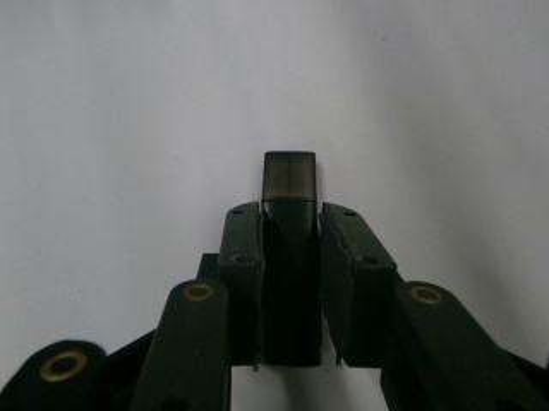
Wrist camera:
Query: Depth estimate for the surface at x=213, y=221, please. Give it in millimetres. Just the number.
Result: 116
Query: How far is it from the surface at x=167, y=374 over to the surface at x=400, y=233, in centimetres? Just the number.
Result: 8.6
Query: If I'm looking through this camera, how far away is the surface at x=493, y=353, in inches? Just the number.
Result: 2.2
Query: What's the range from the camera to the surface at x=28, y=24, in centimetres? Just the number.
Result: 13.6
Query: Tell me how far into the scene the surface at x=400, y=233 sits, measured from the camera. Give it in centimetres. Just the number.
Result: 11.6
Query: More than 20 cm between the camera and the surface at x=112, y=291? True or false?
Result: false
